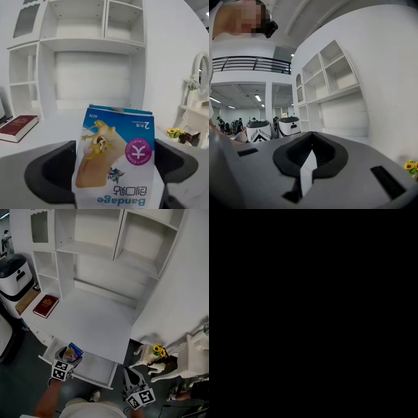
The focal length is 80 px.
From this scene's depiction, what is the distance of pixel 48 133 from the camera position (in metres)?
0.390

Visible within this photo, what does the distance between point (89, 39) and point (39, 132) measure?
59.4 centimetres

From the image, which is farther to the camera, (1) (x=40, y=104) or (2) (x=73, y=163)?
(1) (x=40, y=104)

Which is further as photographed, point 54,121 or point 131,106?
point 131,106

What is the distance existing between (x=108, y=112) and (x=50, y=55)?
72.7 centimetres

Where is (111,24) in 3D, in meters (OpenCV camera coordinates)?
(0.045, -0.718, 0.587)

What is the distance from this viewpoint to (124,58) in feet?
2.356

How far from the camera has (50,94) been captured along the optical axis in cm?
60.7

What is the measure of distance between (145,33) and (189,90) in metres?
0.919

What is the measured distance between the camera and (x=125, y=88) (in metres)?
0.795

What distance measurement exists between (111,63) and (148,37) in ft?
1.616

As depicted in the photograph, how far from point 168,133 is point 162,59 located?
2.603 ft

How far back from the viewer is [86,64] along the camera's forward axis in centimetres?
71.4

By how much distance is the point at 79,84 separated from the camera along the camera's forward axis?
0.760m

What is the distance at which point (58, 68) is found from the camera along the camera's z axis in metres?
0.705

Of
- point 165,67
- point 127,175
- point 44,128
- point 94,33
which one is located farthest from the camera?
point 165,67

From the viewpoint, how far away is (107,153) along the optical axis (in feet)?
0.286

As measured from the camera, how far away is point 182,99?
866mm

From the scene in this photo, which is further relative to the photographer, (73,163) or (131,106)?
(131,106)

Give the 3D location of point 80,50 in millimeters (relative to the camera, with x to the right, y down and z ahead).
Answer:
(-214, -446, 631)

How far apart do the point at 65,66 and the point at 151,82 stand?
0.851m

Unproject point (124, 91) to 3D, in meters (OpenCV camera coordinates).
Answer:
(0.199, -0.129, 0.802)

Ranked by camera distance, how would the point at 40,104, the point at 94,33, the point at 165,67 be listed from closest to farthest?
the point at 40,104 < the point at 94,33 < the point at 165,67
